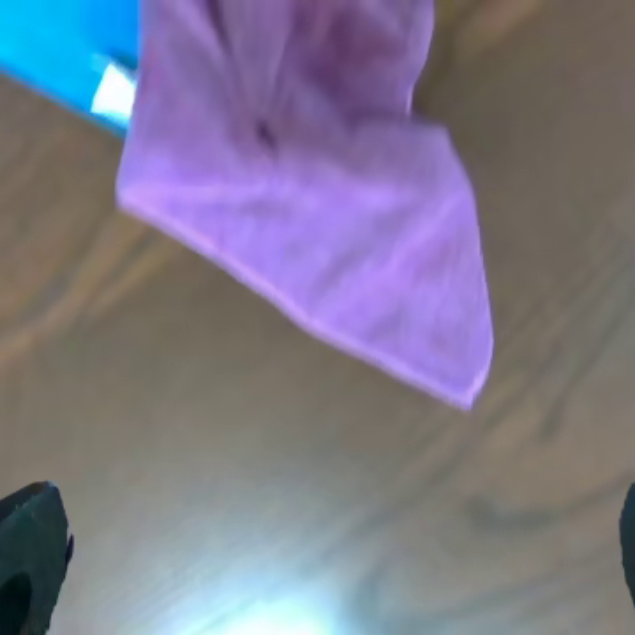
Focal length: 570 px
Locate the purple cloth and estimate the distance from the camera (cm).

(325, 210), 27cm

